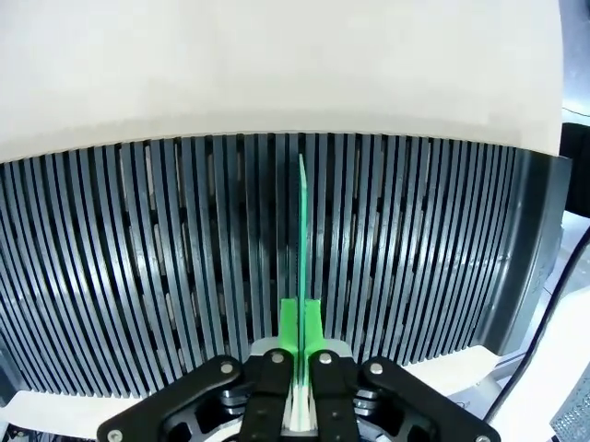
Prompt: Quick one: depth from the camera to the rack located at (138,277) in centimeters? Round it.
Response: 18 cm

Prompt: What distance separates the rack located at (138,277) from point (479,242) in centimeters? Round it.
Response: 24 cm

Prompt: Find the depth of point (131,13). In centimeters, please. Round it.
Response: 14 cm

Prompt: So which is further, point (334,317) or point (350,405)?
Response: point (334,317)

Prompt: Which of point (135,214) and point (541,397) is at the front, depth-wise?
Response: point (135,214)

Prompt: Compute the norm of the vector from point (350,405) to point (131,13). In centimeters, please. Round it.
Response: 21 cm

